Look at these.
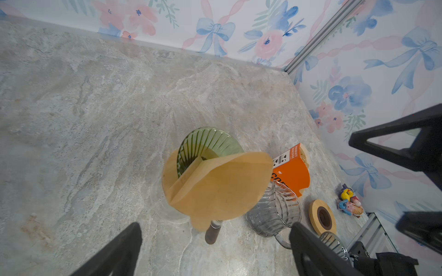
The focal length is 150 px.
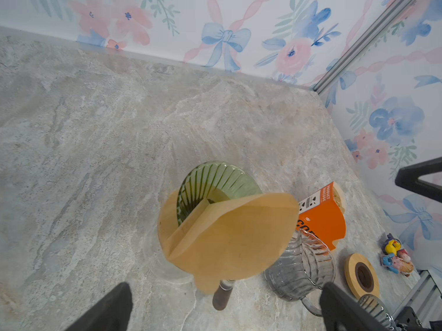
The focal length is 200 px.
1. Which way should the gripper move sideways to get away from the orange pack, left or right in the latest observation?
left
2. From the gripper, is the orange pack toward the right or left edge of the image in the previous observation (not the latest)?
right
